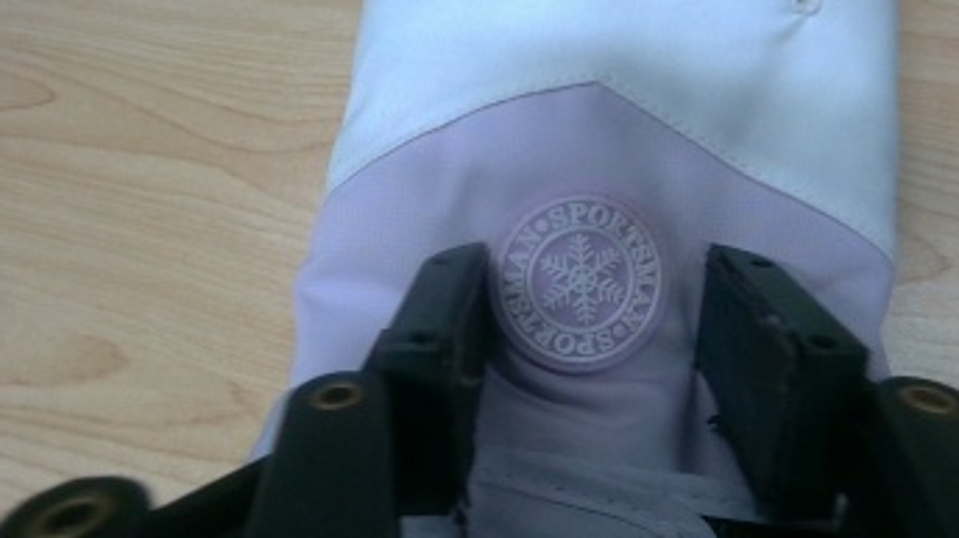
Q: What's the actual width across the round snowflake badge?
A: 1.0 inches.
Q: What depth does the camera see the round snowflake badge at?
A: 3.8 inches.
